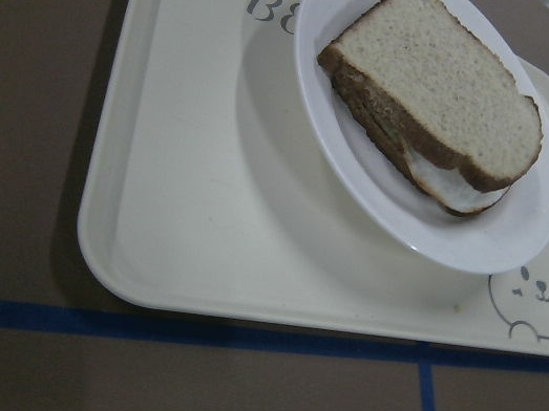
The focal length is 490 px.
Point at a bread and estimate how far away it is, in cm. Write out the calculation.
Pixel: (430, 78)
Opposite edges: (361, 16), (510, 184)
Span in pixels = sqrt((510 - 361)**2 + (184 - 16)**2) = 225 px
Real span ~ 13.0 cm
Depth = focal length * real span / span in pixels = 490 * 13.0 / 225 = 28.3 cm
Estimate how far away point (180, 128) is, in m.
0.249
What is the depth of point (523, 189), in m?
0.328
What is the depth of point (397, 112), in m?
0.270
